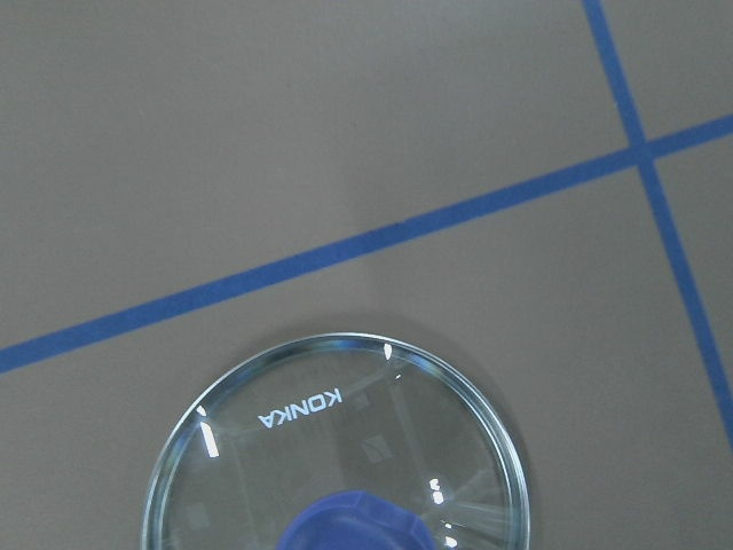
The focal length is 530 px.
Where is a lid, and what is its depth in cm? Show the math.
Location: (345, 440)
Endpoints: (167, 441), (511, 441)
Size in pixels = 511 - 167 = 344 px
True size ≈ 15.9 cm
Depth = focal length * true size / size in pixels = 530 * 15.9 / 344 = 24.5 cm
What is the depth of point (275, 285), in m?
0.250
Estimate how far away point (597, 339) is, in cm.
26.9
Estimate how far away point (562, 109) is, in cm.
27.3
